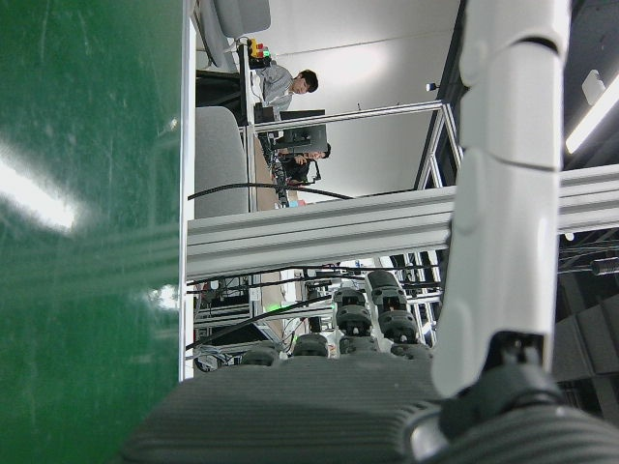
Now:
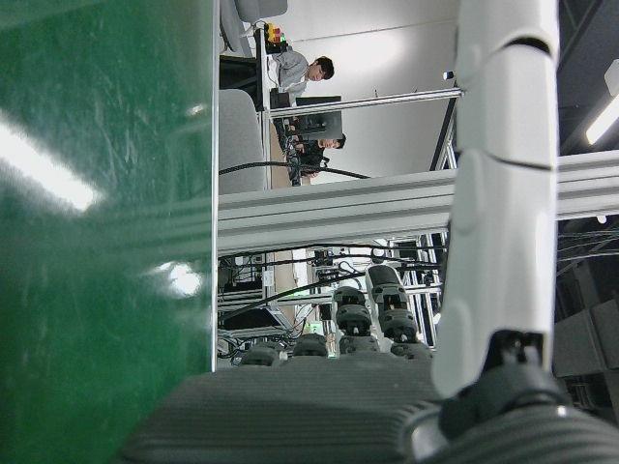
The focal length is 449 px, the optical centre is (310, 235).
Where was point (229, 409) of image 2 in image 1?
on the gripper
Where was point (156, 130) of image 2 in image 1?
[114, 167]
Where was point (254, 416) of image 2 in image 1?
on the gripper
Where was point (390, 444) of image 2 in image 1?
on the gripper
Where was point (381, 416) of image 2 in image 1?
on the gripper
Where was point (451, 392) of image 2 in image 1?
on the gripper
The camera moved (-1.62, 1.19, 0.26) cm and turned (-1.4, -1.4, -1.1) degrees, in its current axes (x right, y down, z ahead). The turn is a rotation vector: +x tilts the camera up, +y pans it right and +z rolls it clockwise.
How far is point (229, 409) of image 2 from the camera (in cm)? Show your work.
Match in image 1: it moves with the camera, so can't triangulate
Estimated depth ~ 8.4 cm
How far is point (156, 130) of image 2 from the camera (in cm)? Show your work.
Match in image 1: (114, 167)
Lens distortion: small
With the camera's turn undone = (114, 167) rotated by (1.4, 1.4, 1.1) degrees = (128, 153)
Disparity in x = 128 - 156 = -28 px
Pixels from centre = 128 - 310 = -182 px
Depth = (focal length * move right - pixels from centre * move ahead) / disparity = (449 * (-1.62) - (-182) * 0.26) / (-28) = (-727.38 - (-47.32)) / (-28) = -680.06 / (-28) = 24.3 cm
